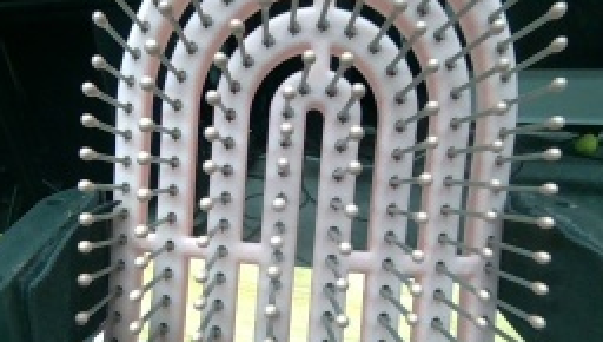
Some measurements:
Give the depth of pixel (601, 182) relative to the camera. Use cm.
165.3 cm
Camera-to-pixel (55, 175) range in cm?
136.4 cm
How far from the camera would you say pixel (41, 29) is in cm?
113.5 cm
Based on this photo, what's the distance between pixel (41, 29) and pixel (34, 45) in cm?
5.0 cm
